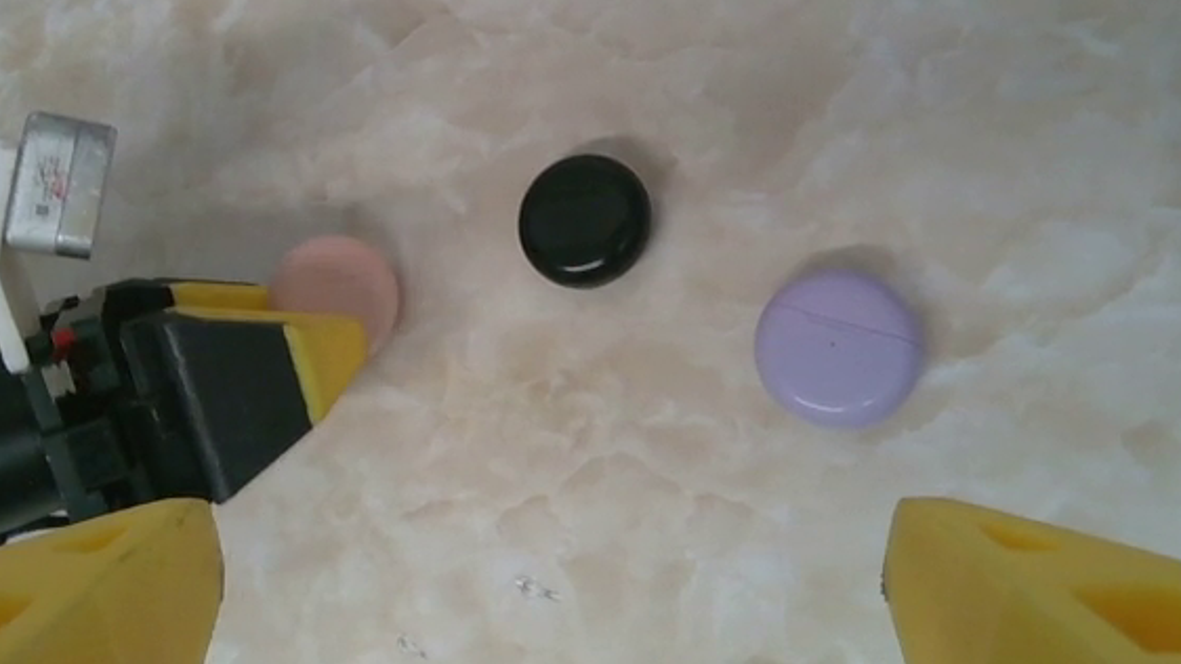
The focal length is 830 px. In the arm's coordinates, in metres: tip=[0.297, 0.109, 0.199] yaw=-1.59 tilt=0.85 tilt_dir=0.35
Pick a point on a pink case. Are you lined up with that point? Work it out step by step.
Pink case: pixel (337, 280)
Going straight down, the gripper lands at: (782, 516)
Error right in the picture ≈ -0.154 m
Error up in the picture ≈ 0.086 m
Picture right, in the arm's axes = (cos(yaw), sin(yaw)) = (cos(-1.59), sin(-1.59)) = (-0.019, -1.000)
Picture up, in the arm's axes = (-sin(yaw), cos(yaw)) = (1.000, -0.019)
Move = error right * picture right + error up * picture up = -0.154 * (-0.019, -1.000) + 0.086 * (1.000, -0.019) = (0.089, 0.152) m
Target = tip + move = (0.297, 0.109) + (0.089, 0.152) = (0.386, 0.261) m
Length of the move = sqrt(0.089^2 + 0.152^2) = 0.176 m
Lined up (within 0.02 m)? 0.176 >= 0.02, so no
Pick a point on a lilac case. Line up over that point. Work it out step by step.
Lilac case: pixel (837, 347)
Going straight down, the gripper lands at: (782, 516)
Error right in the picture ≈ 0.023 m
Error up in the picture ≈ 0.048 m
Picture right, in the arm's axes = (cos(yaw), sin(yaw)) = (cos(-1.59), sin(-1.59)) = (-0.019, -1.000)
Picture up, in the arm's axes = (-sin(yaw), cos(yaw)) = (1.000, -0.019)
Move = error right * picture right + error up * picture up = 0.023 * (-0.019, -1.000) + 0.048 * (1.000, -0.019) = (0.048, -0.024) m
Target = tip + move = (0.297, 0.109) + (0.048, -0.024) = (0.345, 0.085) m
Length of the move = sqrt(0.048^2 + (-0.024)^2) = 0.054 m
Lined up before moving (within 0.02 m)? 0.054 >= 0.02, so no
